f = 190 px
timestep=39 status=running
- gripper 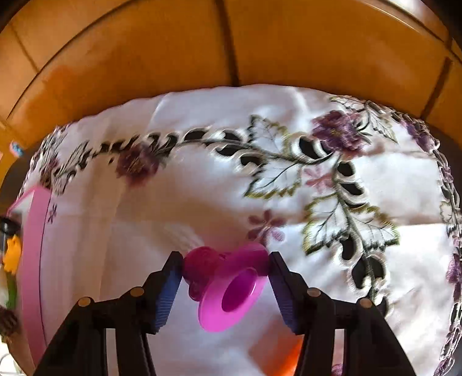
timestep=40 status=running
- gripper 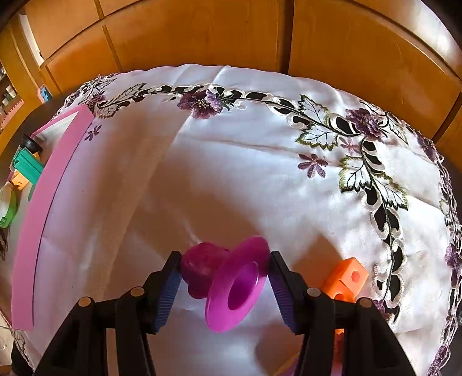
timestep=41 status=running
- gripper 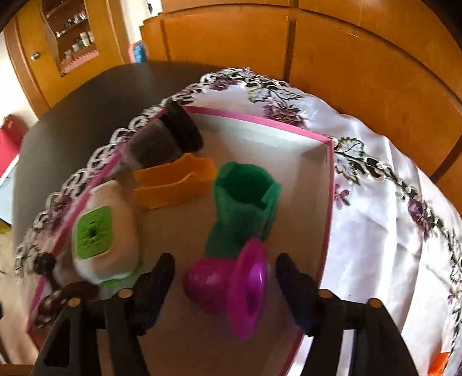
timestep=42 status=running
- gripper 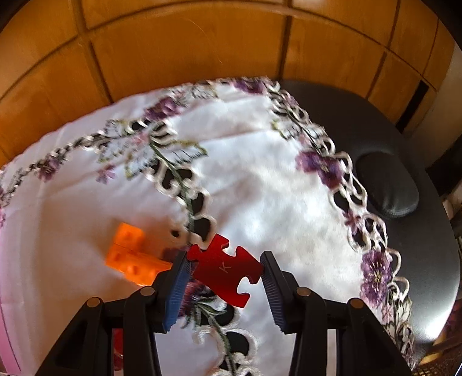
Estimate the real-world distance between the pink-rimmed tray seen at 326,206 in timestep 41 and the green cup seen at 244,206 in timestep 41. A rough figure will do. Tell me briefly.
I'd say 0.07 m.
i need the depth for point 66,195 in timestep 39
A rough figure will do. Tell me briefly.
Somewhere near 0.17 m.
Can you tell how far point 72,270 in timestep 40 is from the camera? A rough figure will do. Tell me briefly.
0.11 m from the camera.
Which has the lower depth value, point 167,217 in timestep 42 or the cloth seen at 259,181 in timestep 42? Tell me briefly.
Point 167,217 in timestep 42 sits closer.
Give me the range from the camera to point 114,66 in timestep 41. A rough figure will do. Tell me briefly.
1.22 m.
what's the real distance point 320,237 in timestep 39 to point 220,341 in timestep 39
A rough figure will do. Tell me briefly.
Roughly 0.10 m in a straight line.
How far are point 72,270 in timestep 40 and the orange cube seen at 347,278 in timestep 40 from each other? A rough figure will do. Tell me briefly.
They're about 0.21 m apart.
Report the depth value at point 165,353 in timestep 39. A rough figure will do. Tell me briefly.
I'd estimate 0.09 m.
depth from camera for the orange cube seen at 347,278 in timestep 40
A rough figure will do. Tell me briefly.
0.09 m.
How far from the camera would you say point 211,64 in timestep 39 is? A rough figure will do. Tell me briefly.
The depth is 0.24 m.
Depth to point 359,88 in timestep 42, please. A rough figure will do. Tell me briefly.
Close to 0.44 m.
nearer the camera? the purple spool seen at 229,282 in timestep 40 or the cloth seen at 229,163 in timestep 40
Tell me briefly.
The purple spool is the nearer one.
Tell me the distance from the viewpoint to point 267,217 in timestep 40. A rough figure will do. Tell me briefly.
That's 0.13 m.
